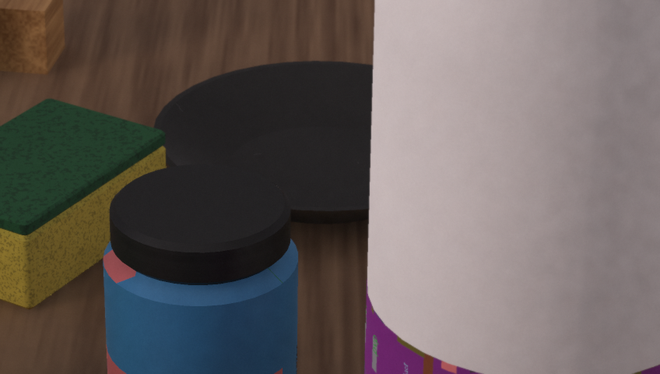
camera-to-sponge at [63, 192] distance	33.0 in
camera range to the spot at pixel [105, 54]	41.3 in
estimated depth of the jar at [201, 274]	26.7 in
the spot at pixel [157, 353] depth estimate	27.2 in
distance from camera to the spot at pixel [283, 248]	27.4 in
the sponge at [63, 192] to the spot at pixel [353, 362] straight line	5.3 in
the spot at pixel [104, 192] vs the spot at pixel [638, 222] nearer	the spot at pixel [638, 222]
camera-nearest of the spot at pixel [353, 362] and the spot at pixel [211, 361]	the spot at pixel [211, 361]
